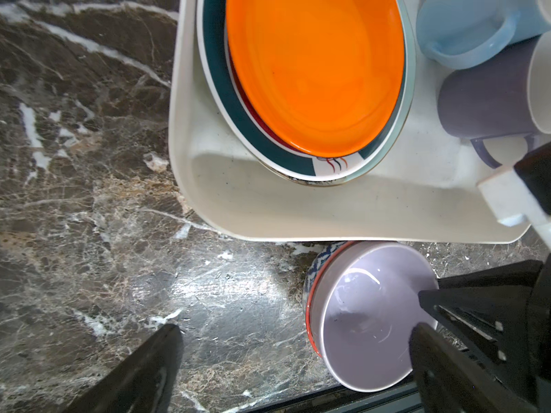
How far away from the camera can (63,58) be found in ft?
0.546

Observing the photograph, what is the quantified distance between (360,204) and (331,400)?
0.758 feet

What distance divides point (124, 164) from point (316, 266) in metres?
0.169

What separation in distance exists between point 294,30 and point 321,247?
0.183 m

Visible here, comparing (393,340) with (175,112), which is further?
(393,340)

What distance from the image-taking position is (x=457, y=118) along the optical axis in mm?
245

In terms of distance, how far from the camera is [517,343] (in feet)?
0.425

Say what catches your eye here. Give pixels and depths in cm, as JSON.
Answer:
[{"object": "dark-rimmed plate", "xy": [241, 118], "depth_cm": 16.4}, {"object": "lavender mug", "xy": [492, 100], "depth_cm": 20.5}, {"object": "blue mug", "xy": [468, 39], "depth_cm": 19.5}, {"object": "orange plate", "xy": [317, 71], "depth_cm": 18.0}]

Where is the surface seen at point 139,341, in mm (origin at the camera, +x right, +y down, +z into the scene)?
(-114, 107, 207)

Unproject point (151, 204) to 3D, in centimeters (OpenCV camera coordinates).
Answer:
(-9.8, -0.1, 19.4)

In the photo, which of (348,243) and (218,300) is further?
(218,300)

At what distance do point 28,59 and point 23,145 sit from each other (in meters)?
0.052

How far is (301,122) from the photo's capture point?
0.174 m

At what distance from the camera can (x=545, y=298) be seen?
0.391ft

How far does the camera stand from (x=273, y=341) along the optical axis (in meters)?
0.245

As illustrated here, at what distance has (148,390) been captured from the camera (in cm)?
8.1

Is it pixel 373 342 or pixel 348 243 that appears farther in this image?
pixel 373 342

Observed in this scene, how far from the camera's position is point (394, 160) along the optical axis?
0.843 feet
